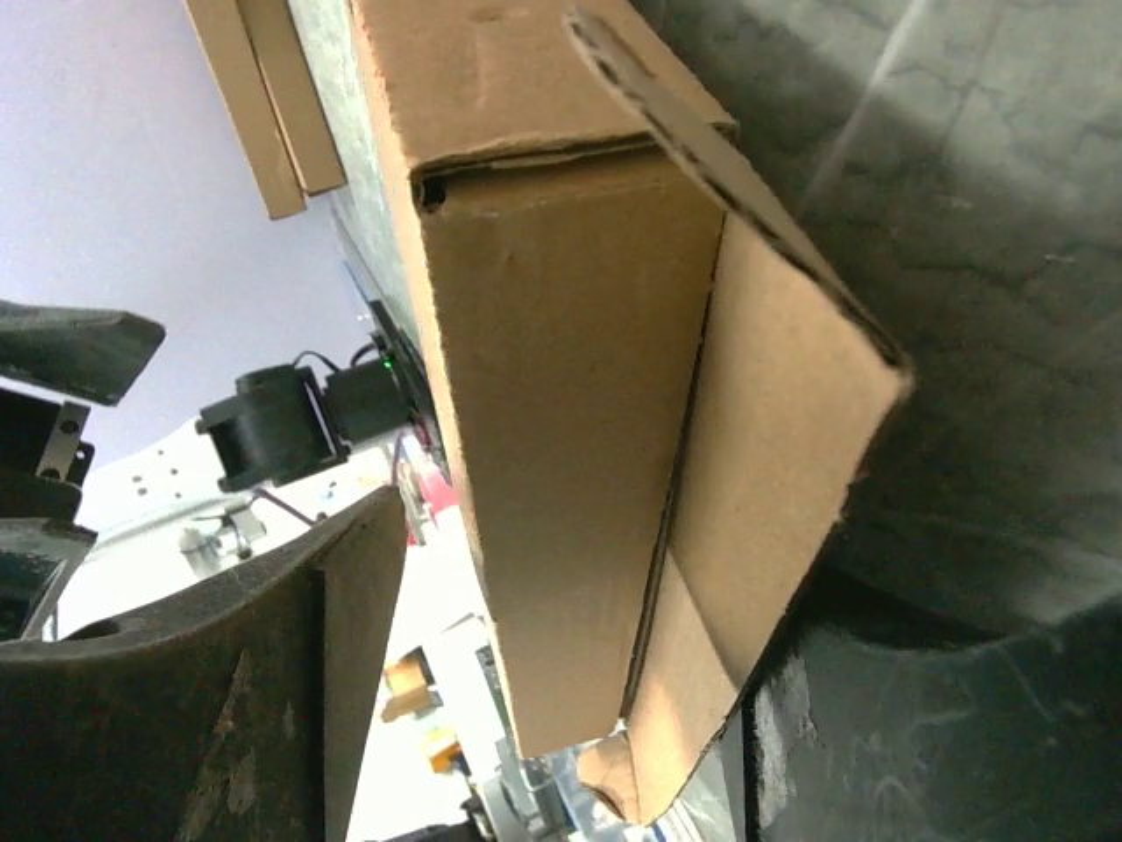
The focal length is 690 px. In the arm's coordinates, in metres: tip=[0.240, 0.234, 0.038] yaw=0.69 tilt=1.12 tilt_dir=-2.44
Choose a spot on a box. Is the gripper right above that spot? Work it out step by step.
Box: pixel (558, 241)
Where the gripper would land: (670, 449)
Error right in the image ≈ 0.023 m, after correcting for the viewing angle (in raw pixels, the point is left of the landing spot)
Error up in the image ≈ 0.085 m
Image right, in the arm's axes = (cos(yaw), sin(yaw)) = (cos(0.69), sin(0.69)) = (0.771, 0.637)
Image up, in the arm's axes = (-sin(yaw), cos(yaw)) = (-0.637, 0.771)
Move = error right * image right + error up * image up = 0.023 * (0.771, 0.637) + 0.085 * (-0.637, 0.771) = (-0.036, 0.080) m
New position = tip + move = (0.240, 0.234) + (-0.036, 0.080) = (0.204, 0.314) m
Length of the move = sqrt((-0.036)^2 + 0.080^2) = 0.088 m
Lined up (within 0.02 m)? 0.088 >= 0.02, so no
